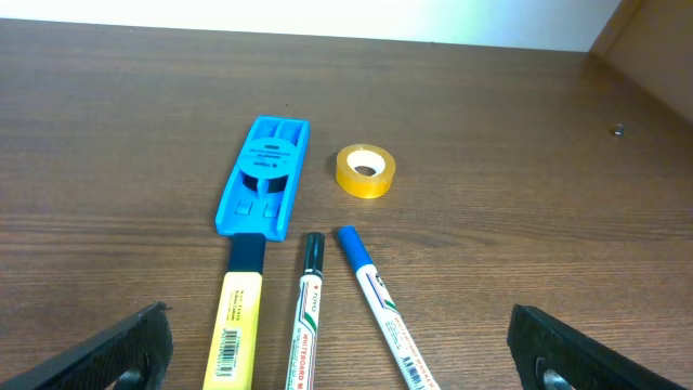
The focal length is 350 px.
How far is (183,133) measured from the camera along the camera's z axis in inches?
14.10

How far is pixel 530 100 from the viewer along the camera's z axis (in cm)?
48.2

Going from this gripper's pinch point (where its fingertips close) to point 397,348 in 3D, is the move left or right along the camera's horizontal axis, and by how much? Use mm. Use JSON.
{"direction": "right", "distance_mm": 33}

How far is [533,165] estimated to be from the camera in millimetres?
378

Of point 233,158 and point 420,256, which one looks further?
point 233,158

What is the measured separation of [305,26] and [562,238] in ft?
1.553

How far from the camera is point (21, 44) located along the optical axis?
0.457m

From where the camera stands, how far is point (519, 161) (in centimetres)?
38.0

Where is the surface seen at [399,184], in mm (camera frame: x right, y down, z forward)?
(53, -9, 336)

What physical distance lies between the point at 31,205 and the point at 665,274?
20.42 inches

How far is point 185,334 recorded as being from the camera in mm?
218

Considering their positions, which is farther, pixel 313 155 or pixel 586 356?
pixel 313 155

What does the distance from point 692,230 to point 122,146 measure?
54.8 centimetres

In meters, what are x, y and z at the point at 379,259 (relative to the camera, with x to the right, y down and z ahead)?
(0.028, 0.051, 0.272)

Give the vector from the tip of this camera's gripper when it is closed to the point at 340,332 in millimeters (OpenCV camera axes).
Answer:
(-2, 55, 134)

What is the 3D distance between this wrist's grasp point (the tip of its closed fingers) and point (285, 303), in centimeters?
15.5

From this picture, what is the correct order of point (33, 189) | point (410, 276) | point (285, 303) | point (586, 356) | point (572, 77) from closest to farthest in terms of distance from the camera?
point (586, 356), point (285, 303), point (410, 276), point (33, 189), point (572, 77)

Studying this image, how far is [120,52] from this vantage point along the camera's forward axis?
46.8 cm

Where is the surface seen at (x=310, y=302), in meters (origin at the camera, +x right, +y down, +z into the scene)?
(-0.022, 0.071, 0.228)

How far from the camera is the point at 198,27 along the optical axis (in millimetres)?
546

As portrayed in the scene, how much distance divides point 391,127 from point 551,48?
1.437ft

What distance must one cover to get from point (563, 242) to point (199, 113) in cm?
38.3

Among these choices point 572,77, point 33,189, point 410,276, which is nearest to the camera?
point 410,276

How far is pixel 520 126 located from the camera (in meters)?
0.431

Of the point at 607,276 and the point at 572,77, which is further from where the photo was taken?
the point at 572,77

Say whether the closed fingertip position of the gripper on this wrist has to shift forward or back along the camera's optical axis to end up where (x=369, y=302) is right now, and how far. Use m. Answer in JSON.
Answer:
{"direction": "forward", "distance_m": 0.141}

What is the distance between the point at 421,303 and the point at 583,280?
0.453 feet
